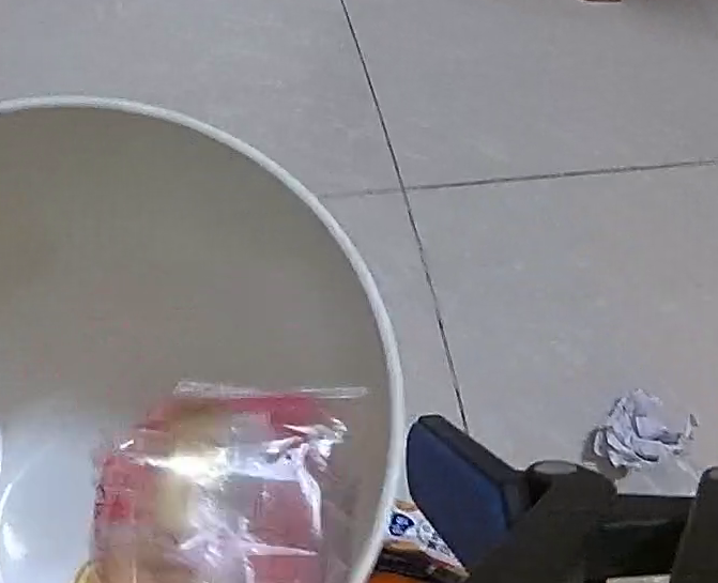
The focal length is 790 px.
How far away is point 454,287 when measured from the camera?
599mm

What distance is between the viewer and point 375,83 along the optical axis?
68.1cm

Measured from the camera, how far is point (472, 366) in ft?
1.869

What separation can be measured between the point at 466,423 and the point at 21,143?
36.7 cm

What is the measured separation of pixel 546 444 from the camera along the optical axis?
55.0 centimetres

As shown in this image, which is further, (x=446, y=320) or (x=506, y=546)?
(x=446, y=320)

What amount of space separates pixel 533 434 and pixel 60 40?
53.6 centimetres

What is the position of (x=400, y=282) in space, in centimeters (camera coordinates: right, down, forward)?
(3.2, -0.6, 59.3)

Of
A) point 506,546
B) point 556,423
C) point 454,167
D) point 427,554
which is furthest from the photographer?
point 454,167

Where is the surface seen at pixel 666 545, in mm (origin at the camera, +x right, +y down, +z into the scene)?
(37, 30, 84)

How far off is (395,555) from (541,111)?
0.426 meters

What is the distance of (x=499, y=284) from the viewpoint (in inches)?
23.77

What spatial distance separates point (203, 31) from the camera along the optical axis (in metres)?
0.687

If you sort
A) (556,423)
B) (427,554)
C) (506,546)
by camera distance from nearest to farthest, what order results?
(506,546) → (427,554) → (556,423)

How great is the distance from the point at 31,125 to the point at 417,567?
330 mm

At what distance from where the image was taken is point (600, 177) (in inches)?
26.29

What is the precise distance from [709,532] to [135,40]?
27.29 inches

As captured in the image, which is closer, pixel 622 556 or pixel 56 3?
pixel 622 556

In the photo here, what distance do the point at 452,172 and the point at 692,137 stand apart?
0.866ft

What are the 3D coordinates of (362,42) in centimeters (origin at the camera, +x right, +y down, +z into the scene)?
(0.7, -23.1, 70.5)

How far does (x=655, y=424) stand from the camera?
1.773 ft

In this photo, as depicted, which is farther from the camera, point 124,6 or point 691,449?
point 124,6

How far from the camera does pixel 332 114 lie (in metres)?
0.658
